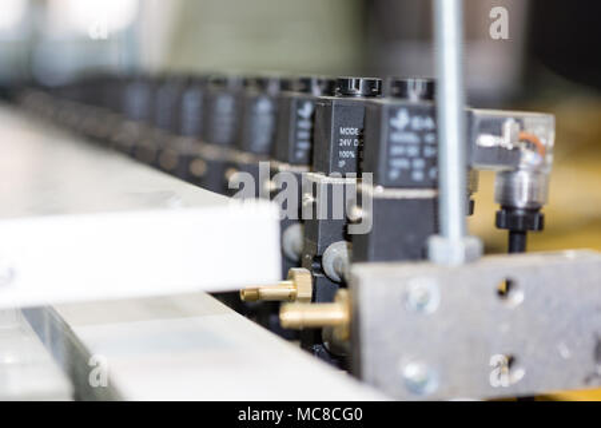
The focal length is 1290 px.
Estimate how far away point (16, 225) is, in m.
0.359
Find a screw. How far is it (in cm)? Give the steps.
Pixel: (420, 379)
Edge pixels: (404, 368), (436, 389)
Size in the image = √((436 − 404)² + (389 − 368)²) = 38 px
Real size ≈ 1.1 cm
Depth = focal length × real size / size in the image = 1290 × 1.1 / 38 = 37.3 cm
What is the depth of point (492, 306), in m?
0.380
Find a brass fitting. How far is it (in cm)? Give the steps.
Pixel: (283, 289)
Edge pixels: (241, 298), (311, 282)
Size in the image = √((311 − 241)² + (298 − 282)²) = 72 px
Real size ≈ 2.5 cm
Depth = focal length × real size / size in the image = 1290 × 2.5 / 72 = 44.8 cm
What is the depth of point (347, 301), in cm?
38.0
